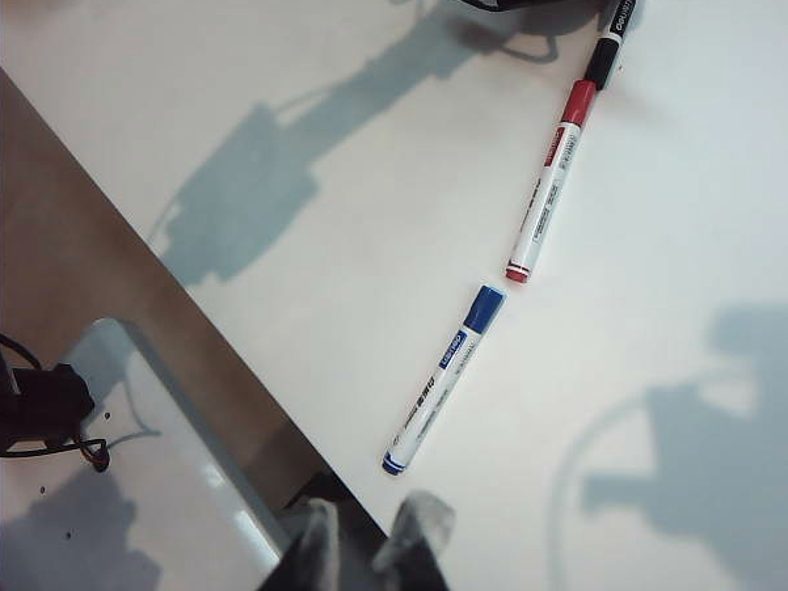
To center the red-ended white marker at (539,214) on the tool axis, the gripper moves 8 cm to the right and 9 cm down.
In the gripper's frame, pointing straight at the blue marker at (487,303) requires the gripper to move down.
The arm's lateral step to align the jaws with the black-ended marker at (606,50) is 13 cm to the right.
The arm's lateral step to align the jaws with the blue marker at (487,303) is 5 cm to the right.
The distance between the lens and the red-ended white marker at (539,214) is 40 cm.
